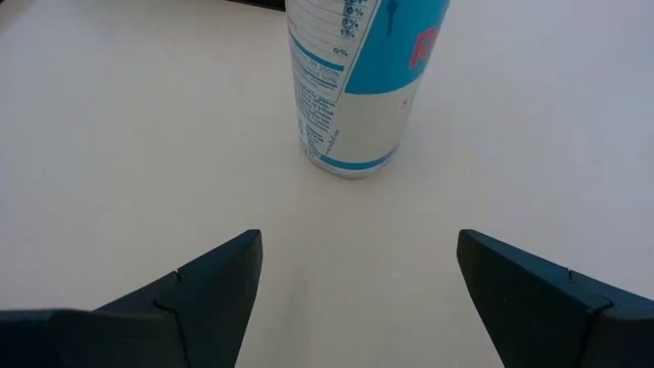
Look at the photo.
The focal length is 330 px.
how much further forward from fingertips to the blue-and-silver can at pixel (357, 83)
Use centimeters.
Close to 2.3 centimeters.

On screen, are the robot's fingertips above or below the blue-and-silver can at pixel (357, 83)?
In the image, the robot's fingertips are below the blue-and-silver can at pixel (357, 83).

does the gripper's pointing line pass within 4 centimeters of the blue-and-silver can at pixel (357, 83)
no

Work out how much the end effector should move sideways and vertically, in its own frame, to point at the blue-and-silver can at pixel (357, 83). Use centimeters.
Shift 0.1 centimeters left and 5.0 centimeters up.

